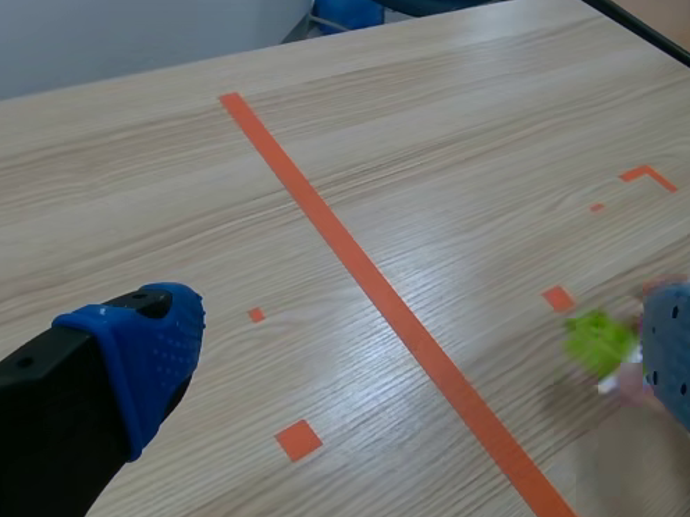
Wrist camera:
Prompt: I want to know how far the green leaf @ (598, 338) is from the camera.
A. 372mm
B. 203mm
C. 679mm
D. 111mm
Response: A

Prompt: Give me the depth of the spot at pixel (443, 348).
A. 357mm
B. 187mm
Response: A

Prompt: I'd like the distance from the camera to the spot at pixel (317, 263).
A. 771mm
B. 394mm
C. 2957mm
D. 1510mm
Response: B

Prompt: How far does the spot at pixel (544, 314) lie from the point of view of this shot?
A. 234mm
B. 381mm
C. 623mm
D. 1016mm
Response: B

